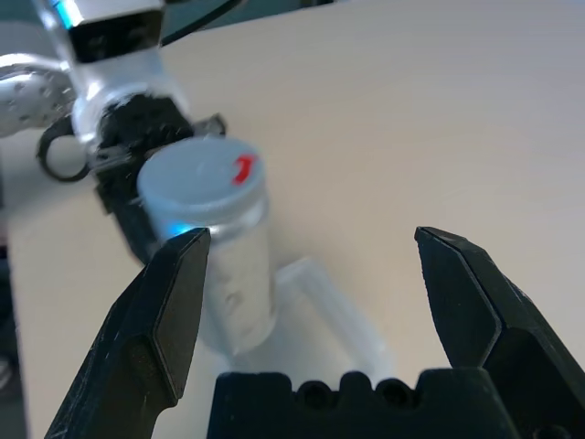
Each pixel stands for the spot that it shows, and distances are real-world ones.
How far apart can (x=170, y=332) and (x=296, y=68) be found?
604 mm

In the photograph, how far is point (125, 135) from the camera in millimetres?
168

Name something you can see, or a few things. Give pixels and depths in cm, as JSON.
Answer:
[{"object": "bottle", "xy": [216, 209], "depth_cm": 13.4}]

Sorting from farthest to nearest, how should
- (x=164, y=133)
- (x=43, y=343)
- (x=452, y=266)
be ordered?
1. (x=43, y=343)
2. (x=164, y=133)
3. (x=452, y=266)

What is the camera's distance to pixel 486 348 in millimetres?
78

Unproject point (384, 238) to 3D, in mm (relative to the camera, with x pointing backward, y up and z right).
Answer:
(-351, -19, 95)

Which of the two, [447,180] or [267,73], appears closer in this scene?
[447,180]

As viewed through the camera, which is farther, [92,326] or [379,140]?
[379,140]

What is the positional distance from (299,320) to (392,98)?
0.396 metres

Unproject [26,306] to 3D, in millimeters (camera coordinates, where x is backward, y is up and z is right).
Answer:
(-292, -72, -214)

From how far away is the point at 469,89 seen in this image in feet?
1.846

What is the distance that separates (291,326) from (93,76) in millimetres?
214

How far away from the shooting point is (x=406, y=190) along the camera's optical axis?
0.399m

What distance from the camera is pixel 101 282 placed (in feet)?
1.019

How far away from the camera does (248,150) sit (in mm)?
148

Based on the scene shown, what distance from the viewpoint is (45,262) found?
1.064 feet

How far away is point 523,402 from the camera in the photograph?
0.073 meters
